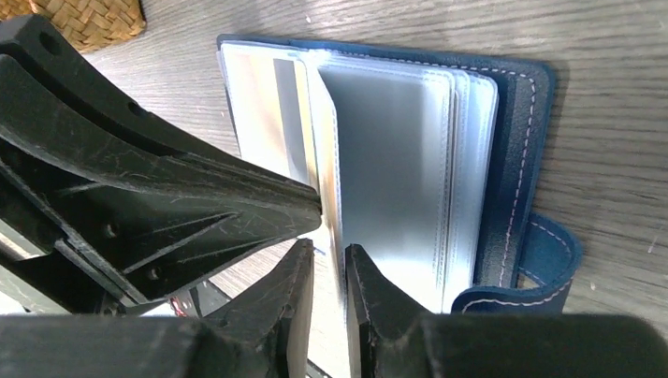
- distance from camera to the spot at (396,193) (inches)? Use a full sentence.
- The spot at (396,193) appears at a camera distance of 5.6 in.
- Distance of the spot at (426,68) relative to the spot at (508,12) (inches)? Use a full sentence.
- Taking depth into account, the spot at (508,12) and the spot at (426,68) are 1.0 in apart.
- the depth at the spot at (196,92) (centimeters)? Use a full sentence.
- From the viewpoint of this photo, the spot at (196,92) is 25.9 cm away.
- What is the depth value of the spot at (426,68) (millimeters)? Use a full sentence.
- The spot at (426,68) is at a depth of 118 mm.
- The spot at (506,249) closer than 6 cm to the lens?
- No
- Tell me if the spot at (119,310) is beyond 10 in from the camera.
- No
